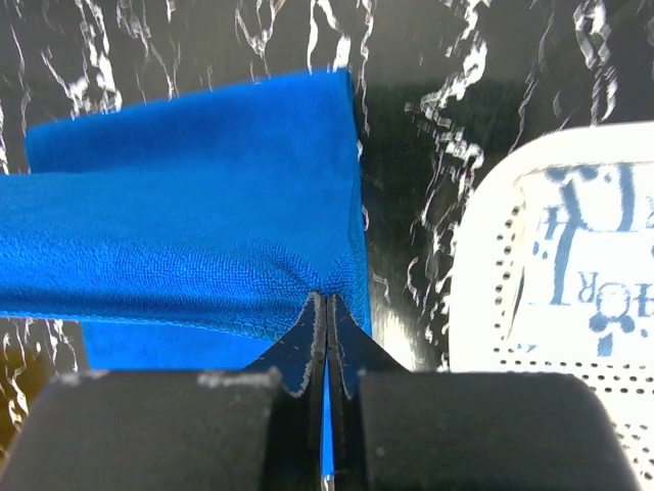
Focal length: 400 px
hey which is further back, the white basket located at (480, 307) or the white towel located at (593, 246)
Answer: the white basket
Could you estimate how far the surface at (385, 146) is from the camera? Roughly is fine. Spell it out.
Answer: thirty-three centimetres
What's the distance to the surface at (606, 153) from the camera position? Roughly is fine. Spell it out.
Answer: twenty-five centimetres
For this image, determine the depth of the surface at (219, 121). Roughly is fine. Spell it out.
Answer: thirty-four centimetres
What is the depth separation between the surface at (422, 383) and the surface at (570, 274), the farther of the two? Roughly is fine. Spell it out.
Answer: twenty-five centimetres
Range to the surface at (317, 23)? Roughly is fine. Spell it out.
Answer: thirty-three centimetres
